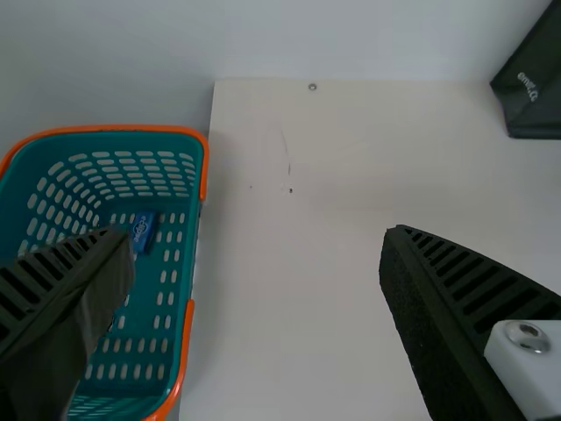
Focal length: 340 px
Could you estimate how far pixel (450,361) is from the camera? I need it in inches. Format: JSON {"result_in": 2.7}
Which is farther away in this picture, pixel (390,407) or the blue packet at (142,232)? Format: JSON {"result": "blue packet at (142,232)"}
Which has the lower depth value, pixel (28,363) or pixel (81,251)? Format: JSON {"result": "pixel (28,363)"}
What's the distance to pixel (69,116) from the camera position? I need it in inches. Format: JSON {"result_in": 26.3}
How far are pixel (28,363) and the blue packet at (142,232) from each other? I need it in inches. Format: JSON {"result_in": 22.0}
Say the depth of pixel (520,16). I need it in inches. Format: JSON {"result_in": 19.6}
